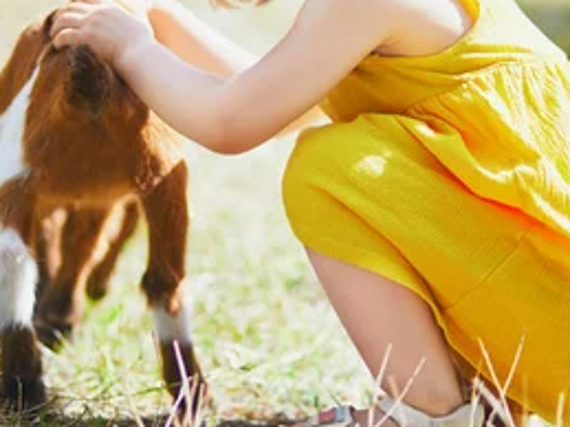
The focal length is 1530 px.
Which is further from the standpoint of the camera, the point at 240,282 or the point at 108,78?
the point at 240,282

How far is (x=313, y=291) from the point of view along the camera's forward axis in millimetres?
3936

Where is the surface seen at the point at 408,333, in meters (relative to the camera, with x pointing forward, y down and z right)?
(2.66, 0.21, 0.21)

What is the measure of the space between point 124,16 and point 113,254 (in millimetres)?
799

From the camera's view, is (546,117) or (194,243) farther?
(194,243)

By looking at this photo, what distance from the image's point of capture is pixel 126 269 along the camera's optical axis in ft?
12.6

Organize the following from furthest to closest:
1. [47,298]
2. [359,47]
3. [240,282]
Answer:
[240,282]
[47,298]
[359,47]

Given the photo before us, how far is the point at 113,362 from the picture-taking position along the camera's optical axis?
10.5ft

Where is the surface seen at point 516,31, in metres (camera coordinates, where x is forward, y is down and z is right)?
(2.73, -0.32, 0.41)

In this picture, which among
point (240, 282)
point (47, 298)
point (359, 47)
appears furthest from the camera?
point (240, 282)

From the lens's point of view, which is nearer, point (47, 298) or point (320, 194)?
point (320, 194)

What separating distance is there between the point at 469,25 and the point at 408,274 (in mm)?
451

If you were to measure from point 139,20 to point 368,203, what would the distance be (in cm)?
55

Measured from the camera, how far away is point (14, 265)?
111 inches

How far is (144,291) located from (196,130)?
1.47 ft

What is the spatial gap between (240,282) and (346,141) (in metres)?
1.33

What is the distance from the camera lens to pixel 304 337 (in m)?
3.60

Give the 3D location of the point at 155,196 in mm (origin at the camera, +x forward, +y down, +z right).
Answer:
(2801, -30, -238)

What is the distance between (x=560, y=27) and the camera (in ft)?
20.1

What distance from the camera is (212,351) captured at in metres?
3.43

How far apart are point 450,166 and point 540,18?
3808 millimetres

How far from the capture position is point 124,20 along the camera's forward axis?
272 centimetres

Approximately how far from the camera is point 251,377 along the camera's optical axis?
3278 millimetres
